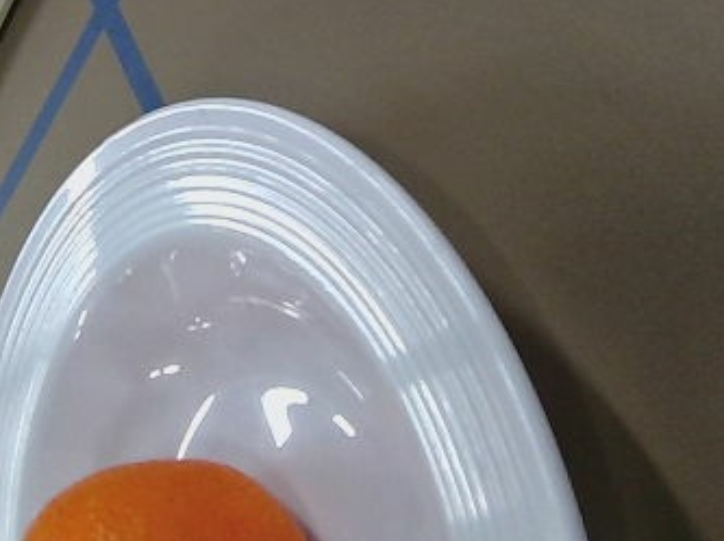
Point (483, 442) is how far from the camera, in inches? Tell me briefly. About 6.4in from the camera.
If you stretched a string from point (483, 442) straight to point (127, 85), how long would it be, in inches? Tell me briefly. Roughly 7.7in.
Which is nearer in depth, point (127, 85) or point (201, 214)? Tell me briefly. Looks like point (201, 214).
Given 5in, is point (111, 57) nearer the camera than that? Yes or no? no
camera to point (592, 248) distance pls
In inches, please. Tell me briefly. About 7.6in from the camera.
